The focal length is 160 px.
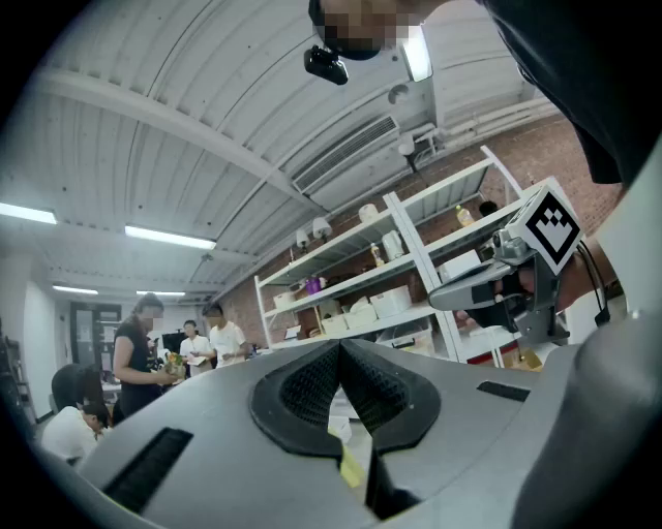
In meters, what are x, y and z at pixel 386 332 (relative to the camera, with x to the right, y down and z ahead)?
(0.478, 0.623, 1.295)

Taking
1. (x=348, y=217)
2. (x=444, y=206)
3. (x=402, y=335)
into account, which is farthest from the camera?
(x=348, y=217)

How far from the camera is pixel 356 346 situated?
97 mm

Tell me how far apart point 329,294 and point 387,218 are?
2.739ft

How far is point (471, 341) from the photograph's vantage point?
1003mm

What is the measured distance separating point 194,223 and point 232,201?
800 millimetres

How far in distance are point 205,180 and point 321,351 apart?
2469mm

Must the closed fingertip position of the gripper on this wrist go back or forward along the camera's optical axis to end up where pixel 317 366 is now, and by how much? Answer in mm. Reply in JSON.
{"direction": "back", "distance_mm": 31}

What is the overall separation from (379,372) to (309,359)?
0.037 meters

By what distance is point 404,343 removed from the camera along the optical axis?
102.7 cm

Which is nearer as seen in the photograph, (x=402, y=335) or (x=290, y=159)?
(x=402, y=335)

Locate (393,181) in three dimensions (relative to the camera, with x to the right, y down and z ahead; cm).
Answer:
(77.1, -104.8, 178.9)

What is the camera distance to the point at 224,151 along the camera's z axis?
1136 millimetres

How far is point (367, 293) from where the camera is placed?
65.64 inches

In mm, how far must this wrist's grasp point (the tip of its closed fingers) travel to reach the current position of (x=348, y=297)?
1694

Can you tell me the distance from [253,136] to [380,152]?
4.589ft

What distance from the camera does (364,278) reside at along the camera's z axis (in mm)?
1176

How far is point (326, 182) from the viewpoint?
1862 mm

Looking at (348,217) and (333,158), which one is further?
(348,217)

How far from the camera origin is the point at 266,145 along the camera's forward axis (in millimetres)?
1406

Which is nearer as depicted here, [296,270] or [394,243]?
[394,243]

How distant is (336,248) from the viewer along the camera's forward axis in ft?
4.871

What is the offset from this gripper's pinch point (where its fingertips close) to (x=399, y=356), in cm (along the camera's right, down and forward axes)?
(3.0, 0.0, -3.4)

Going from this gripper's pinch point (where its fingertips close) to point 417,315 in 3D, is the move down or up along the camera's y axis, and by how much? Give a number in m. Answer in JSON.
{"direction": "down", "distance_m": 0.341}

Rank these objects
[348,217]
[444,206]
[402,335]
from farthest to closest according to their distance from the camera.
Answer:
[348,217], [444,206], [402,335]

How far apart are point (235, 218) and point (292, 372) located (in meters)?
2.938

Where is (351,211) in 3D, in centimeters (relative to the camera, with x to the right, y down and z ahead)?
(24.2, -69.7, 202.3)
